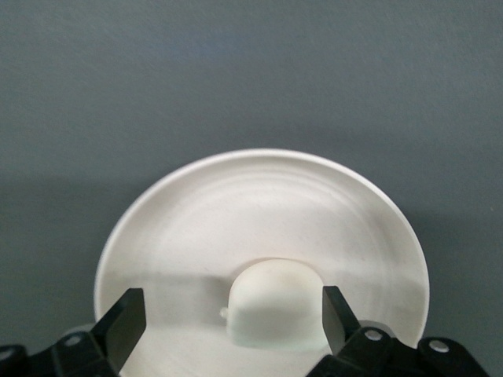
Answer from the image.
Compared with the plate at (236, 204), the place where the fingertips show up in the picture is lower.
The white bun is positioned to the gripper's right.
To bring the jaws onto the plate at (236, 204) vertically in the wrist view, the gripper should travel 5 centimeters up.
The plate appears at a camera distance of 19 centimeters.
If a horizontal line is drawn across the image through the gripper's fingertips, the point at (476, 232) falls above it.
